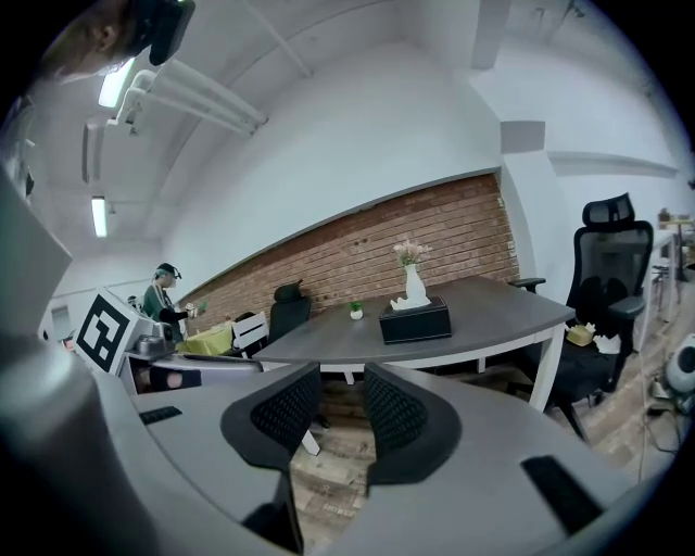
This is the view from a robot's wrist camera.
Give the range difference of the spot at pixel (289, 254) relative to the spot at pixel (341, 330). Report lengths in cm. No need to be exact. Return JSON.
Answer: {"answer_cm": 69}
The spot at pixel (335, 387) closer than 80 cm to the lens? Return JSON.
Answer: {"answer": false}
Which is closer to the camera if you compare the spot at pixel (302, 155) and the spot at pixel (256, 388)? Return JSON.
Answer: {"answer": "spot at pixel (256, 388)"}
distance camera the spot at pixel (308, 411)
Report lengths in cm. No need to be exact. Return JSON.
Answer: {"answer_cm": 9}
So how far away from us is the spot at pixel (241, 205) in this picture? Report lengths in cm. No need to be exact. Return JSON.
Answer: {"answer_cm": 139}
